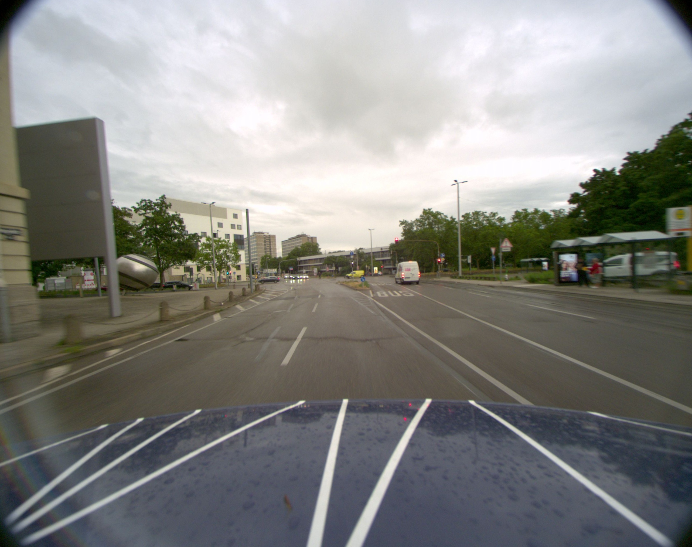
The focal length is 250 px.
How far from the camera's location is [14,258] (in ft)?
21.6

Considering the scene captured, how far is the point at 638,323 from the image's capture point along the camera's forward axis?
22.9 ft

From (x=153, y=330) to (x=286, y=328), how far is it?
4277 millimetres

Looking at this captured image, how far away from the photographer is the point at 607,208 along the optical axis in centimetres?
3368

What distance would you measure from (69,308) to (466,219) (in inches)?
2576

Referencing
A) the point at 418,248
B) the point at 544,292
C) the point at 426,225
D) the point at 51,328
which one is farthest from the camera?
the point at 426,225

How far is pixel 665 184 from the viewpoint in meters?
33.5

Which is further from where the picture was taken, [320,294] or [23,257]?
[320,294]

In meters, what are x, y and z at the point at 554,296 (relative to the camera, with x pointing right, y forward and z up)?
(11.06, 13.00, -1.25)

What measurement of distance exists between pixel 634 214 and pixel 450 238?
2639cm

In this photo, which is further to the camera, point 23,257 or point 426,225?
point 426,225

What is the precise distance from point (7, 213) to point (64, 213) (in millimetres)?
4461

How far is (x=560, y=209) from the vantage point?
203 feet

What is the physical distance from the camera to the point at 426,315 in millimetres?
9286

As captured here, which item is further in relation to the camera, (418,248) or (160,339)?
(418,248)

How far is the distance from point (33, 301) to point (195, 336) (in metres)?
4.31

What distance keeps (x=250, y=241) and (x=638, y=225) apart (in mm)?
48009

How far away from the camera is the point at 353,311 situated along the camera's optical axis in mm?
10594

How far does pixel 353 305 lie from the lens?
12619 mm

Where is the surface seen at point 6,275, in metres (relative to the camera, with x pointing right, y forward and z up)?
(-8.89, 6.43, -0.07)

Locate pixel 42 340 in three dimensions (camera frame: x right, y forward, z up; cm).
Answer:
(-857, 691, -190)

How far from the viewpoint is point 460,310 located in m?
10.1

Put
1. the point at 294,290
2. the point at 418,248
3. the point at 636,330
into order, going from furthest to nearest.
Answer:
the point at 418,248 > the point at 294,290 > the point at 636,330
